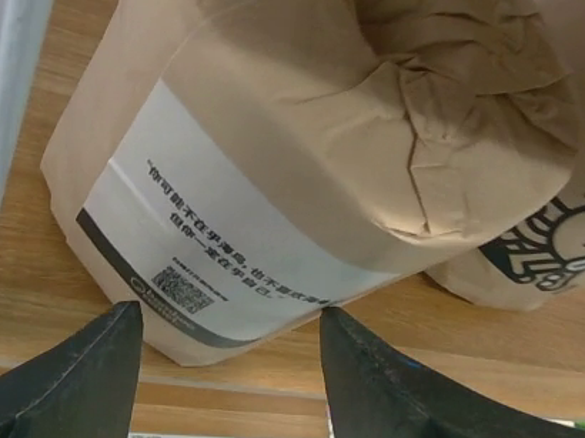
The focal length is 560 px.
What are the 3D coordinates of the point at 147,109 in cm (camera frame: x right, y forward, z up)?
(-2.9, 11.2, 2.2)

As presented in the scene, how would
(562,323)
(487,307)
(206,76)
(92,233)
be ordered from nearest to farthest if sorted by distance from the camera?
(206,76) → (92,233) → (487,307) → (562,323)

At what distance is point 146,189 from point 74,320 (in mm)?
66

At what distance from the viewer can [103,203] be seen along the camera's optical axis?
0.447 feet

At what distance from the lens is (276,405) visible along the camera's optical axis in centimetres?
44.9

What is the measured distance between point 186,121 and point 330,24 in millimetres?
32

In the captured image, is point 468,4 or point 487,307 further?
point 487,307

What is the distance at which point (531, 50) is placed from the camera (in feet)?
0.422

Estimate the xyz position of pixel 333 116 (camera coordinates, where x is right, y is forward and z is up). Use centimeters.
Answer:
(0.7, 10.1, 1.8)

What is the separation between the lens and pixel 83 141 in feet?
0.458

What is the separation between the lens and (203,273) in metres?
0.130

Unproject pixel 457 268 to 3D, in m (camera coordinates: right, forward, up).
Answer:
(0.066, 0.234, -0.021)

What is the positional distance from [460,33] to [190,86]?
58 mm

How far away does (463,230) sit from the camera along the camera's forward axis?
4.41 inches

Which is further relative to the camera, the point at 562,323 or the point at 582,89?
the point at 562,323

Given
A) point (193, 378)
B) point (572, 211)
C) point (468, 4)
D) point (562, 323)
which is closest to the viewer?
point (468, 4)

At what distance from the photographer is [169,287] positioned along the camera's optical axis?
13.9 centimetres

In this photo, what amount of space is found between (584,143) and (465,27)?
0.280ft

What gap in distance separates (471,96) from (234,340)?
0.083 meters

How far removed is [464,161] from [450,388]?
0.044 m

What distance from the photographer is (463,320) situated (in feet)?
0.823

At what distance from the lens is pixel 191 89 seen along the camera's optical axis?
10.3 cm

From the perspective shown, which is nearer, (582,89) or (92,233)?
(92,233)
